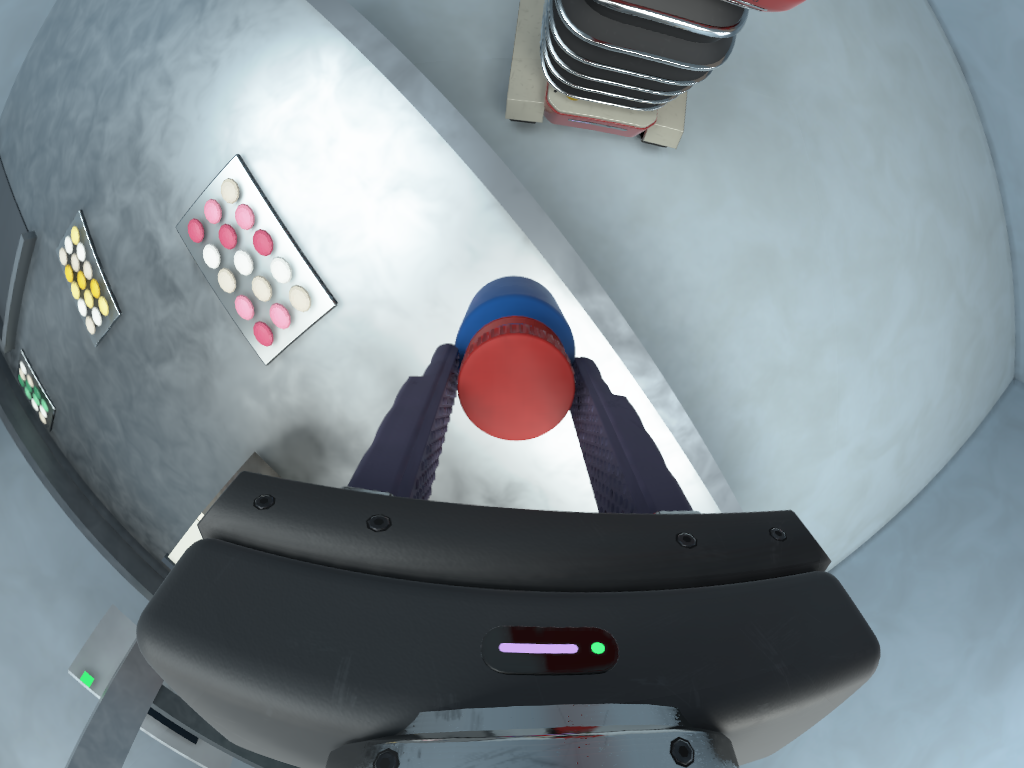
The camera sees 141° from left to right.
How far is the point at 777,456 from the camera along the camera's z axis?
156.2 centimetres

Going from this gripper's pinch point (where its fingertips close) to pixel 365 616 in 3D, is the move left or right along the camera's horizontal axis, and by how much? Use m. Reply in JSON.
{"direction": "left", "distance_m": 0.022}

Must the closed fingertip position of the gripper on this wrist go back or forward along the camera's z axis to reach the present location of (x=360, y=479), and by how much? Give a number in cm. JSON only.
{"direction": "back", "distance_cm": 11.2}

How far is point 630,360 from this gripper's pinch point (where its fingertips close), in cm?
28.3

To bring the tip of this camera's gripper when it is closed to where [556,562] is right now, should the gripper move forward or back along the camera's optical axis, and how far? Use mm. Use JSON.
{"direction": "back", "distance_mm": 142}

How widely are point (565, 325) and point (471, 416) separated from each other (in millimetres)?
64

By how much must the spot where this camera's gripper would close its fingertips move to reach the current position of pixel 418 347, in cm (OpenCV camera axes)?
(-11.1, -3.7, 26.8)

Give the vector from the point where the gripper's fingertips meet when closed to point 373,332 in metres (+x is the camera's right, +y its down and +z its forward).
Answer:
(-0.165, -0.055, 0.260)

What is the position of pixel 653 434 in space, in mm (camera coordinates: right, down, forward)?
(187, 67, 525)

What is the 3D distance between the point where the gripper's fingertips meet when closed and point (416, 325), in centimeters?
28.7

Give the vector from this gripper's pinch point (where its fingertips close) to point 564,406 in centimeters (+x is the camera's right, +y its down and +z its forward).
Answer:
(2.0, 1.5, -4.3)

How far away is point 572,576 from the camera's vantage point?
0.063 meters

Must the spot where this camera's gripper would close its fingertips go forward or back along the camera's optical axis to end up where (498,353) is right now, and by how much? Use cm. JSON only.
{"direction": "back", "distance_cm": 5.2}

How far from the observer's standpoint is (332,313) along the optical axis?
0.458 meters

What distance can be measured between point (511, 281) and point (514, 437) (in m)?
0.098

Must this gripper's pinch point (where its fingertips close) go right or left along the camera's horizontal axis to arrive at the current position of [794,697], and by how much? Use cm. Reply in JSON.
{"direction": "right", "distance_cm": 4.1}

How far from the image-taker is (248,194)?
1.273 ft

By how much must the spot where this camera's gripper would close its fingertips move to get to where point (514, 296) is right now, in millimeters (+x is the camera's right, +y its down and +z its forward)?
(0, -35, -19)

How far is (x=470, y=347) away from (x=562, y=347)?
0.123ft

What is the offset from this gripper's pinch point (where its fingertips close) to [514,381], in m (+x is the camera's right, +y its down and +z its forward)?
(0.000, 0.005, -0.047)
